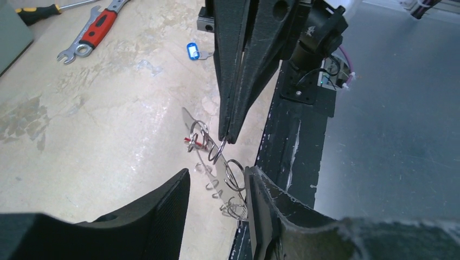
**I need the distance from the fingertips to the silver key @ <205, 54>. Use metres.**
0.414 metres.

